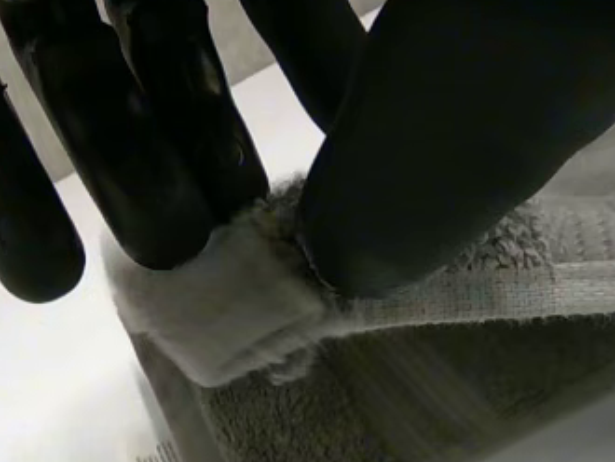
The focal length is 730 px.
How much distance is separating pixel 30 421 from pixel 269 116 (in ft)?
1.081

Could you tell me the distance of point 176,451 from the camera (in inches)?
11.55

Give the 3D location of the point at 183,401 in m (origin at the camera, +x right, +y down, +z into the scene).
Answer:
(-0.054, 0.075, 0.313)

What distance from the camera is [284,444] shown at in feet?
0.868

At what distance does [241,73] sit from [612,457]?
0.560 meters

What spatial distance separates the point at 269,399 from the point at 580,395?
112mm

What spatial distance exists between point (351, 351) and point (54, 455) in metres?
0.147

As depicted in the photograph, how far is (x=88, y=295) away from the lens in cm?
44.3

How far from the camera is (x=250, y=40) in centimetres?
70.6

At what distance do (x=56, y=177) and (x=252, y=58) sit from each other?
218mm

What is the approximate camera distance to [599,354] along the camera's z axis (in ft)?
0.827

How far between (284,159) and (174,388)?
0.227 meters

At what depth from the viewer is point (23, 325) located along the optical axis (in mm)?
444

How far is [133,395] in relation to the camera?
33.7 centimetres

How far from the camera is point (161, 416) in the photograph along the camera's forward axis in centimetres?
31.6

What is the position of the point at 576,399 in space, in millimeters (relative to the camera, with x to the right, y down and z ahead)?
(87, 55, 242)

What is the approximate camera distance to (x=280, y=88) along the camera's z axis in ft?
2.125

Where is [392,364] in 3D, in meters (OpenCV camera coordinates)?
(0.032, 0.051, 0.277)
